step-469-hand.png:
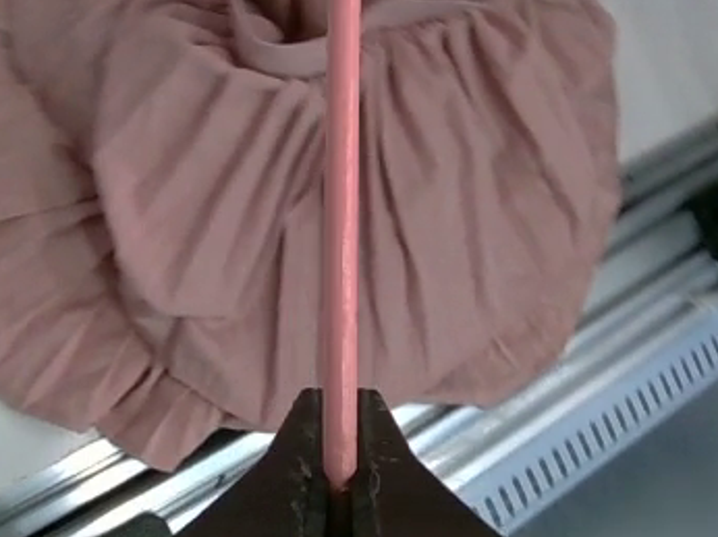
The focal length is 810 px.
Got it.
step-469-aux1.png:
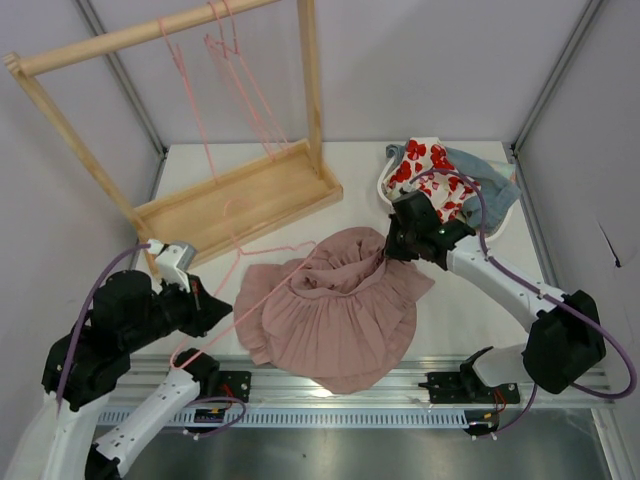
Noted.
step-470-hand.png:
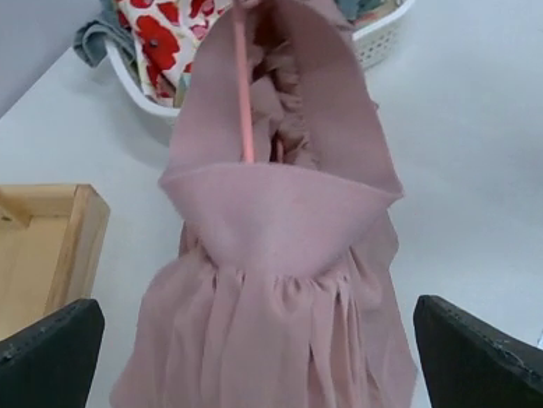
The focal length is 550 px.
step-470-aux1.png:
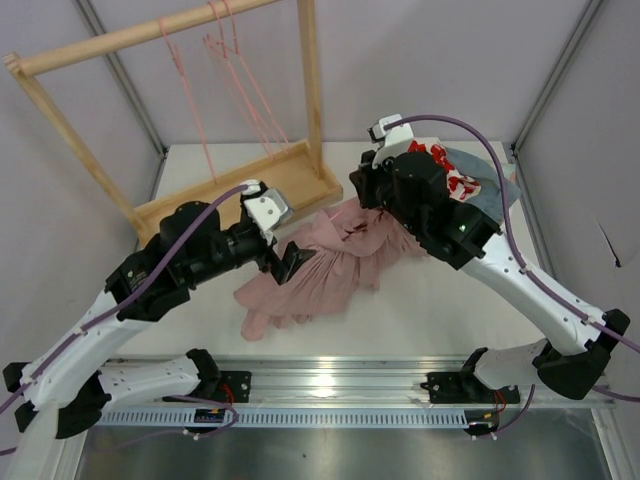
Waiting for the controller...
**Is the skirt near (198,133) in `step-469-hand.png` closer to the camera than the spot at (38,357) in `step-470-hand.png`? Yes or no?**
No

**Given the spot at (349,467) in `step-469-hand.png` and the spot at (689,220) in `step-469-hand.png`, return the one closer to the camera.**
The spot at (349,467) in `step-469-hand.png`

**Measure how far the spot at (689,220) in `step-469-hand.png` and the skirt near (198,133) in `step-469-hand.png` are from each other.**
Around 377 mm

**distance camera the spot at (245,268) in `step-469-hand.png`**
Around 372 mm

